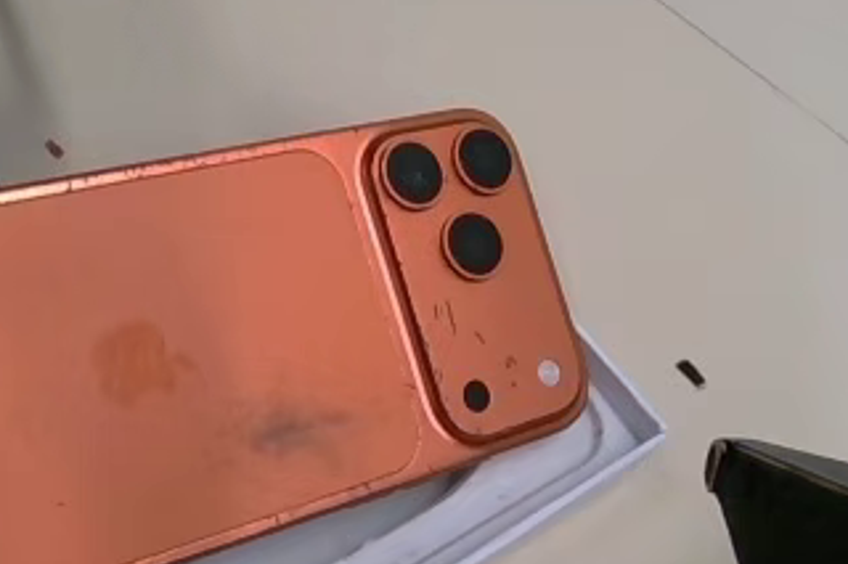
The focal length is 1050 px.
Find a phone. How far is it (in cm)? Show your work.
Position in the image: (192, 353)
Opposite edges: (119, 169), (241, 539)
Apparent span = √((241 - 119)² + (539 - 169)²) = 390 px
Actual span ≈ 7.8 cm
Depth = focal length × actual span / apparent span = 1050 × 7.8 / 390 = 21.0 cm
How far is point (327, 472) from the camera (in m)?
0.214
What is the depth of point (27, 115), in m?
0.298
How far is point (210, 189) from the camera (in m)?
0.219
